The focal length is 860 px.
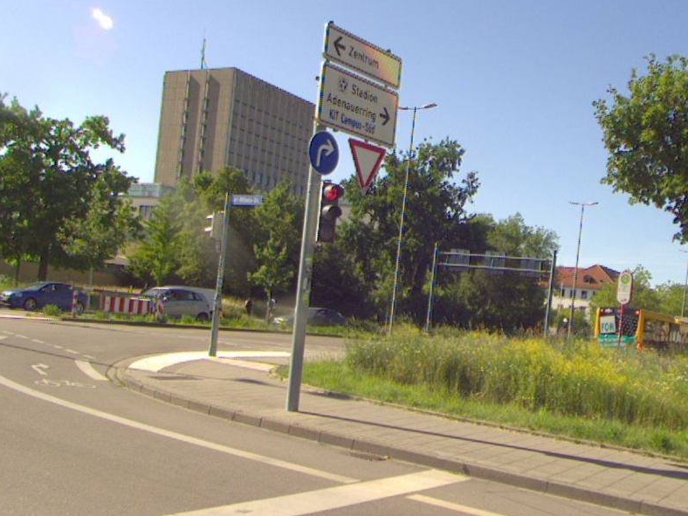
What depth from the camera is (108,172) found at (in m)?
56.4

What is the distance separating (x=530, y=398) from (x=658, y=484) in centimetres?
459

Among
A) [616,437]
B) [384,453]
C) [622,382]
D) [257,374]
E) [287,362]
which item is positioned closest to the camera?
[384,453]

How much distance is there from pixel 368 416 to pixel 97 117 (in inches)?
1894

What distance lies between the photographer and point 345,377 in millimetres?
15028

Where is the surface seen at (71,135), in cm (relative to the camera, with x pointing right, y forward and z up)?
(-1767, 5795, 754)

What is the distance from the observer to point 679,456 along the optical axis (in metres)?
11.0

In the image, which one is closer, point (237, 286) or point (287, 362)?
point (287, 362)

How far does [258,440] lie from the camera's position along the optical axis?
1022 centimetres

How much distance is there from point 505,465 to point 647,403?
14.6 ft

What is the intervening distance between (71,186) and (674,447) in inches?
1992

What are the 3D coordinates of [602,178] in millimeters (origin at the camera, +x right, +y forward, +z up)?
(8114, 26953, 2387)

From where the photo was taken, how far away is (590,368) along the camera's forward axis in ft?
48.0

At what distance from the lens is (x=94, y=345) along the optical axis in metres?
19.4

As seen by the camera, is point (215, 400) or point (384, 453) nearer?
point (384, 453)

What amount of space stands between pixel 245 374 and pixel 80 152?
45.1 metres

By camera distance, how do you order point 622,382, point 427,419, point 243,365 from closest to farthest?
point 427,419 → point 622,382 → point 243,365

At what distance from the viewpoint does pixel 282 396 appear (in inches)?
542

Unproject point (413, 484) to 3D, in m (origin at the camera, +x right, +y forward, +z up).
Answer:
(0.71, 8.57, -2.21)

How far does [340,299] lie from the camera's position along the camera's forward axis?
260ft

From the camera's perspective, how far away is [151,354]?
18897 millimetres

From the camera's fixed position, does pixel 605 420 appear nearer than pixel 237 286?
Yes

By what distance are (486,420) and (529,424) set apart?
0.64 meters
